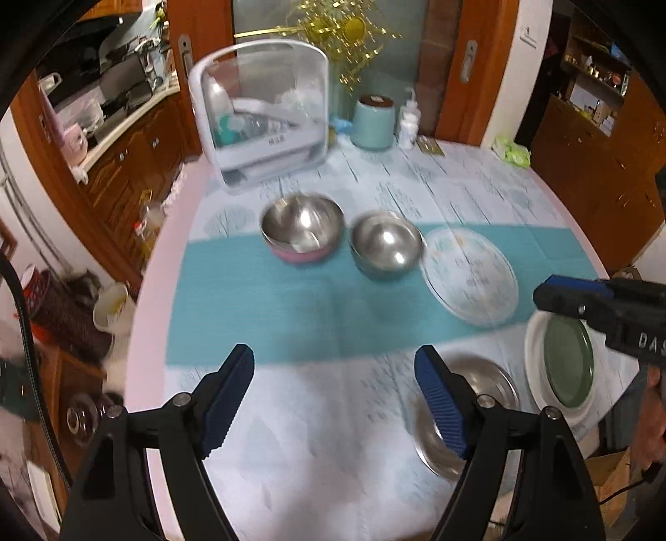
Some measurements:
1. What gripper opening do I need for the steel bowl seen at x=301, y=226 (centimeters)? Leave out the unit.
11.6
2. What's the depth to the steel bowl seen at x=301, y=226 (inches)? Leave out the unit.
15.1
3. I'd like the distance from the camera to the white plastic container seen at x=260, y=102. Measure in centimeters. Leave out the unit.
35.6
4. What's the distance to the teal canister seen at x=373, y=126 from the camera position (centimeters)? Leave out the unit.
53.8
